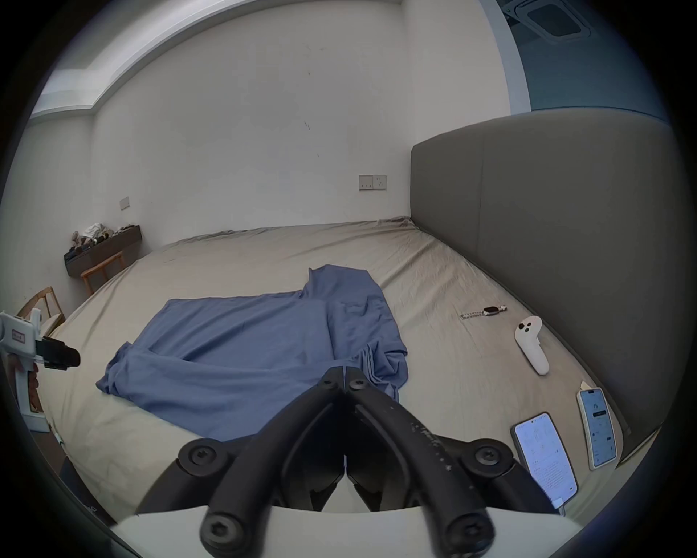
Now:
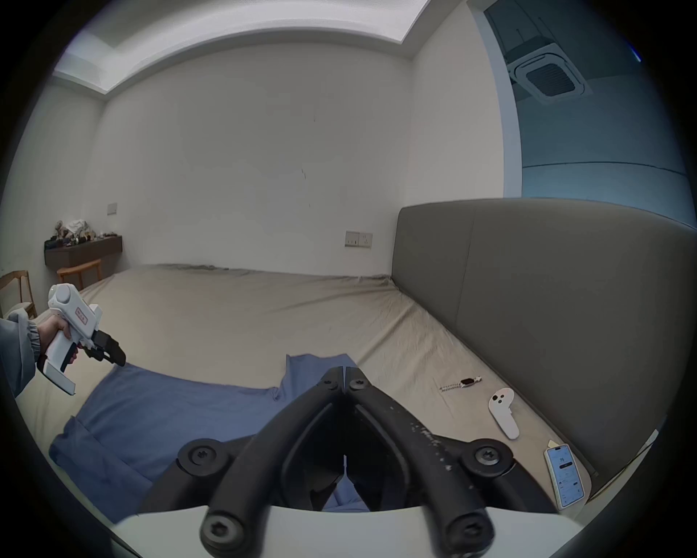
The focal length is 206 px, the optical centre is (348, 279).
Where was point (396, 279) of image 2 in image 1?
[415, 219]
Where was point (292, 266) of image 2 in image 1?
[308, 217]
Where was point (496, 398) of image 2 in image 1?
[522, 326]
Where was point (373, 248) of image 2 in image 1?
[388, 189]
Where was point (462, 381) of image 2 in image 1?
[485, 310]
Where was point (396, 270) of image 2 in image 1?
[415, 209]
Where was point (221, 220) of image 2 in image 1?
[233, 186]
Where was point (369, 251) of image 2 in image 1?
[385, 193]
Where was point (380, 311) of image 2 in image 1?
[398, 247]
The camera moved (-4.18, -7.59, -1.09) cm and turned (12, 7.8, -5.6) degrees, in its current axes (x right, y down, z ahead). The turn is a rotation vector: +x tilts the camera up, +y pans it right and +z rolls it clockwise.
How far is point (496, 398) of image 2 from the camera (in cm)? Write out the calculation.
Same point in image 1: (522, 326)
Lens distortion: too large to triangulate
Estimated depth ≈ 34.5 cm
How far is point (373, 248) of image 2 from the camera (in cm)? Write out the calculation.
Same point in image 1: (388, 189)
Lens distortion: too large to triangulate
Estimated depth ≈ 137.0 cm
